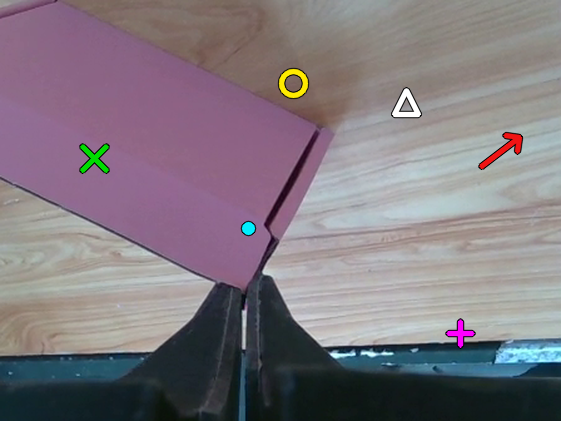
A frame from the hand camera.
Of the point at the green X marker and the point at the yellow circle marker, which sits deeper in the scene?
The point at the yellow circle marker

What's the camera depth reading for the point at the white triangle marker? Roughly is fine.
Approximately 20 centimetres

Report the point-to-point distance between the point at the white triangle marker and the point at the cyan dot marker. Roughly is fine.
Approximately 8 centimetres

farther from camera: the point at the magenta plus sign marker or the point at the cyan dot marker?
The point at the magenta plus sign marker

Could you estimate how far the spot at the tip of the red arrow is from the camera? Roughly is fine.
Approximately 20 centimetres

